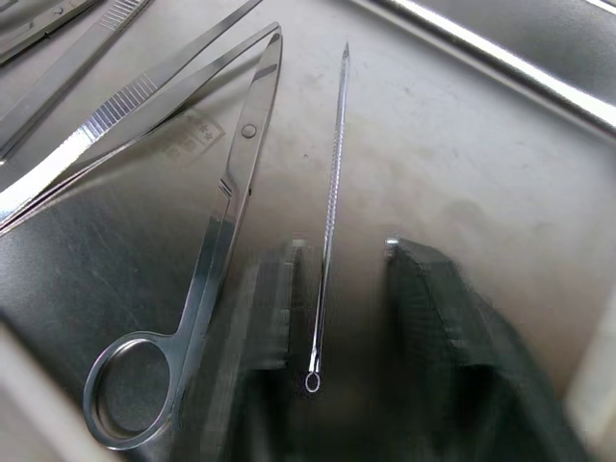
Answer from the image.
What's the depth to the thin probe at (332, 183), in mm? 116
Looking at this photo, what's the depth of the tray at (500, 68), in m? 0.13
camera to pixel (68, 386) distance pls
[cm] 9
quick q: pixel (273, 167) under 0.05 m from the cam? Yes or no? no
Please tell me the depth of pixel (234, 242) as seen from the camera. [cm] 11
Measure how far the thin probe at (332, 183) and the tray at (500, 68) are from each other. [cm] 8
